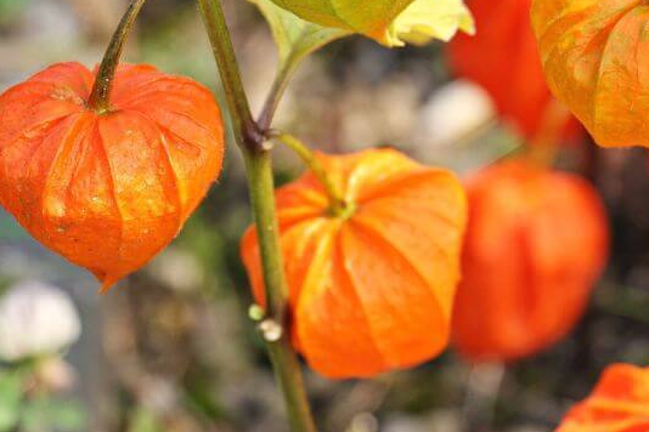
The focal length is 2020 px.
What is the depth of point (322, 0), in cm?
39.1
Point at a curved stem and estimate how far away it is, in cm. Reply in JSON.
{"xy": [125, 29], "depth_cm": 41.3}
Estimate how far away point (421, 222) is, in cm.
47.1
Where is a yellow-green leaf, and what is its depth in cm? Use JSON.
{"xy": [433, 17], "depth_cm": 46.1}
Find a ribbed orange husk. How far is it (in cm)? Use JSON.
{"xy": [643, 41], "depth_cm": 40.4}
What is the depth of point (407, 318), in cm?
46.4
